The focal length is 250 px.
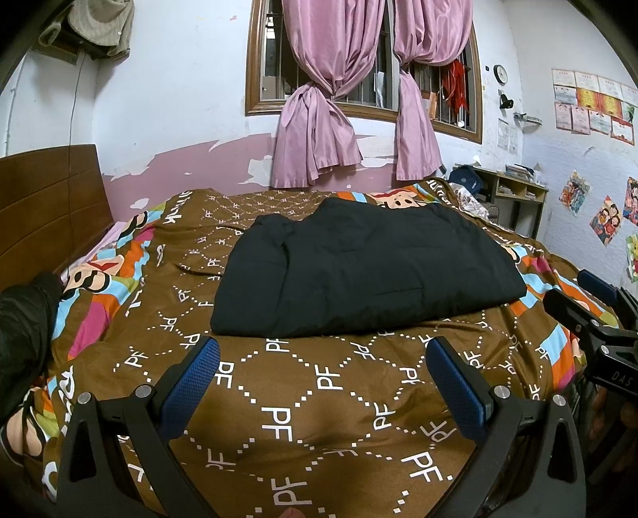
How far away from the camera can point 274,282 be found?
11.24 inches

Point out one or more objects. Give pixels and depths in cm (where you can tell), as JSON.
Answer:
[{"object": "wooden headboard", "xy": [48, 207]}, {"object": "large black garment", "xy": [359, 271], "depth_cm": 29.2}, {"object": "brown quilt", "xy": [303, 418], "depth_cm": 18.8}]

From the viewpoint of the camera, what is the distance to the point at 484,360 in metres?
0.266

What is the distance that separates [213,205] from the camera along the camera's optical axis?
0.848 metres

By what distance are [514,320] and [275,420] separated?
38.7 cm

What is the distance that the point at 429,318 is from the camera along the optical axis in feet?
1.046

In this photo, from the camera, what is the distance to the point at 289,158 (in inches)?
45.39

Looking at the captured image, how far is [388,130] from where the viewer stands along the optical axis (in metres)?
1.273

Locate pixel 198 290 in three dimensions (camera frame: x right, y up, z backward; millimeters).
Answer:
(-210, -38, -383)

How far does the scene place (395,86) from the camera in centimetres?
115.7

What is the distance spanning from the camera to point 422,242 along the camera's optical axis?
332 mm

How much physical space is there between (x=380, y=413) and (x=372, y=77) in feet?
5.525

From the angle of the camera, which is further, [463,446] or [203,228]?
[203,228]

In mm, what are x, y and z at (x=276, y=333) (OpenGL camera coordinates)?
(-50, -74, -268)

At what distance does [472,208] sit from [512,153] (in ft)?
4.321

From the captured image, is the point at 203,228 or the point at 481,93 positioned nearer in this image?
the point at 203,228

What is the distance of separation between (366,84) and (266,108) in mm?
655
